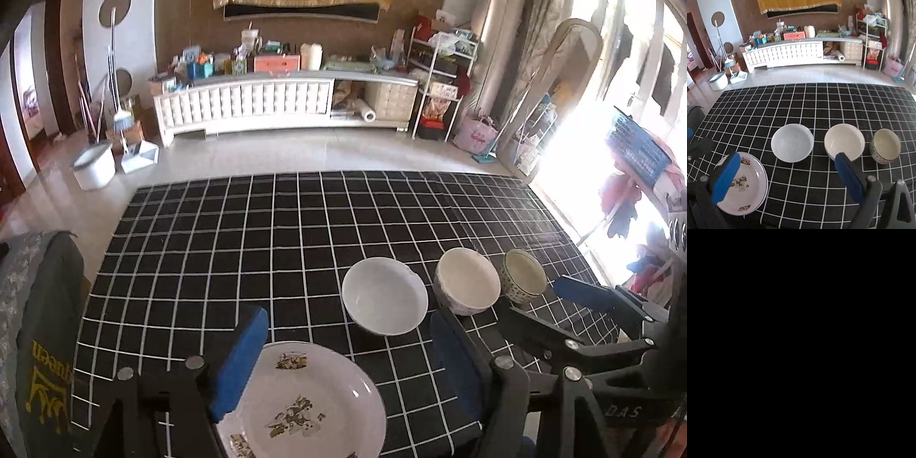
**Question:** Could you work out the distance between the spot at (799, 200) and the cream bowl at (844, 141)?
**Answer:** Taking depth into account, the spot at (799, 200) and the cream bowl at (844, 141) are 21 cm apart.

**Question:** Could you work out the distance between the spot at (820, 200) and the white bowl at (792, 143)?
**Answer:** Taking depth into account, the spot at (820, 200) and the white bowl at (792, 143) are 18 cm apart.

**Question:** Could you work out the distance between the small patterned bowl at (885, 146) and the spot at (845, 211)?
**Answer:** Taking depth into account, the small patterned bowl at (885, 146) and the spot at (845, 211) are 20 cm apart.

